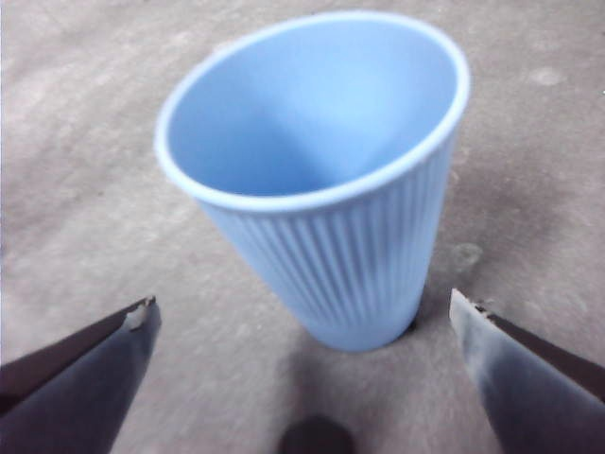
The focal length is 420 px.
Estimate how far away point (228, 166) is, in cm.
13.5
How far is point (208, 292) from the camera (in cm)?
21.2
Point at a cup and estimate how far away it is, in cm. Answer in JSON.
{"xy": [309, 136], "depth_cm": 15.4}
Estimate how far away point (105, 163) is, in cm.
30.3
